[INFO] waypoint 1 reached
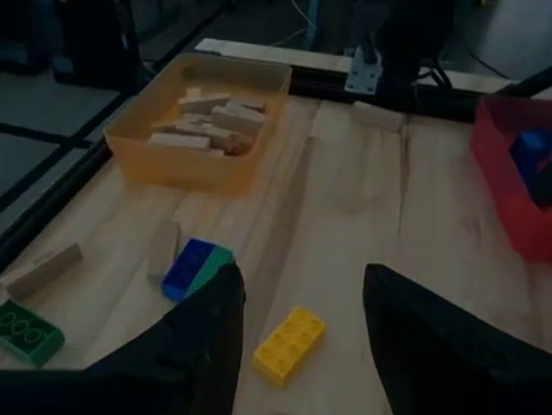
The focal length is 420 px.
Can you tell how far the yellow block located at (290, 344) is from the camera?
35.4 cm
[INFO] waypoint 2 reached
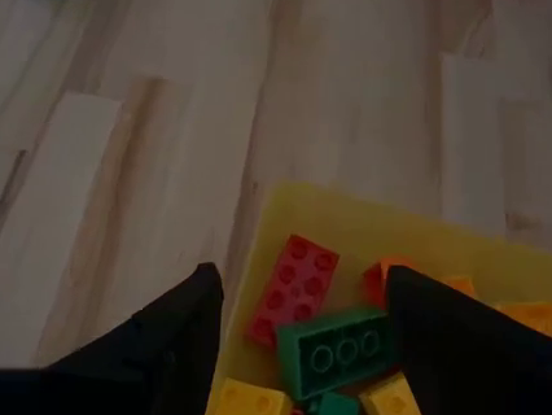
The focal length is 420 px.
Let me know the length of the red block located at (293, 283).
6.2 cm
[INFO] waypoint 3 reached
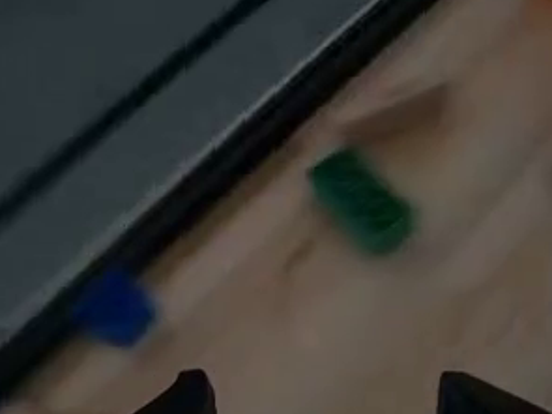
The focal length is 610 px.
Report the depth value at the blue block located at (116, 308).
32.9 cm
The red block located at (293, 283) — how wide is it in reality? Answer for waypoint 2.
3.1 cm
